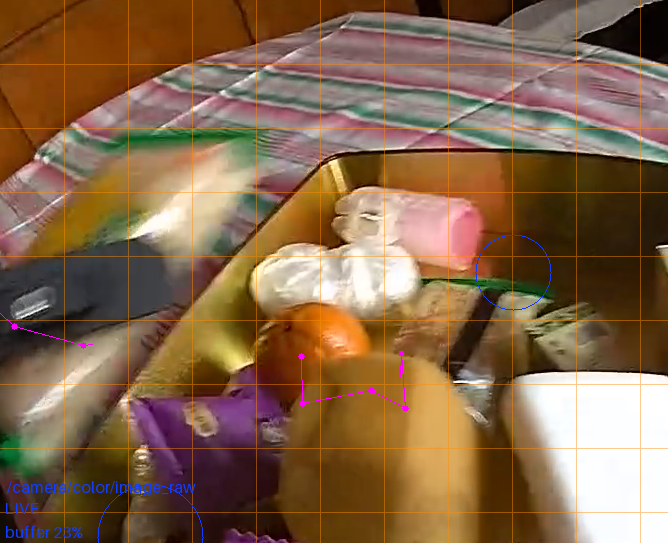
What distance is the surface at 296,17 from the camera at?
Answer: Roughly 102.2 centimeters
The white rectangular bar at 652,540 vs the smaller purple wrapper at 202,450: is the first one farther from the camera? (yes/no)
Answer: No
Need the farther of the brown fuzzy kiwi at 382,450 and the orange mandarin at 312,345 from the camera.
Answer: The orange mandarin
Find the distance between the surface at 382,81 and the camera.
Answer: Roughly 56.2 centimeters
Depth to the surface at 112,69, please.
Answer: Roughly 83.9 centimeters
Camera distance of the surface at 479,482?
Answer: Roughly 14.6 centimeters
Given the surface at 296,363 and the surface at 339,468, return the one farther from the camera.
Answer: The surface at 296,363
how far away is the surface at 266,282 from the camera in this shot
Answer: Roughly 28.7 centimeters
